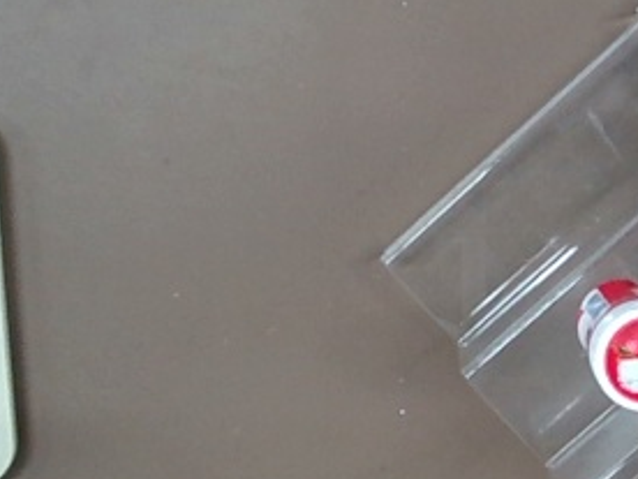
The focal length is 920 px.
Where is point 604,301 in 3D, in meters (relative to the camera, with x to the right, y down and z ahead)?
(0.137, 0.030, 0.429)

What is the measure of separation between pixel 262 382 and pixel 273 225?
0.361ft

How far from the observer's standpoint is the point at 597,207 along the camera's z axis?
58.5 cm

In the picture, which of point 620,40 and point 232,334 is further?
point 232,334

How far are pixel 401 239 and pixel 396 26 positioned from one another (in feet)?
0.457

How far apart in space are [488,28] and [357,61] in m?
0.088

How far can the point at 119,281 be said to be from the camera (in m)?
0.656

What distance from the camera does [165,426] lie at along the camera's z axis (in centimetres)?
66.6

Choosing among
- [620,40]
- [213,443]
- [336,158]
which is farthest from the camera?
[213,443]

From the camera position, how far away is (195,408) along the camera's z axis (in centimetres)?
65.9

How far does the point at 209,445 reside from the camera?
0.662 meters

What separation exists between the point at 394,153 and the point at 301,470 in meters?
0.231

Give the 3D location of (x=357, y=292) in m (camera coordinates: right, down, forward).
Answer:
(0.026, 0.036, 0.626)

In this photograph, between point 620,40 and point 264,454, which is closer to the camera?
point 620,40

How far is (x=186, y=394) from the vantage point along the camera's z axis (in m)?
0.659

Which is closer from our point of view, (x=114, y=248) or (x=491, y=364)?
(x=491, y=364)

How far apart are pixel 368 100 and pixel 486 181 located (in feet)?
0.308

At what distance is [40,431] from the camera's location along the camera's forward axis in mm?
682

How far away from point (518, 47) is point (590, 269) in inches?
5.99

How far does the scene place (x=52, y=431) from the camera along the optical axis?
68.1 cm

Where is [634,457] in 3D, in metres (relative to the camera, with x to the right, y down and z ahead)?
(0.187, 0.131, 0.527)

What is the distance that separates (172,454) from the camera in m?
0.667

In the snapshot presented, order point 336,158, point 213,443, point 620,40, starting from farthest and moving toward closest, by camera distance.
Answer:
point 213,443 → point 336,158 → point 620,40
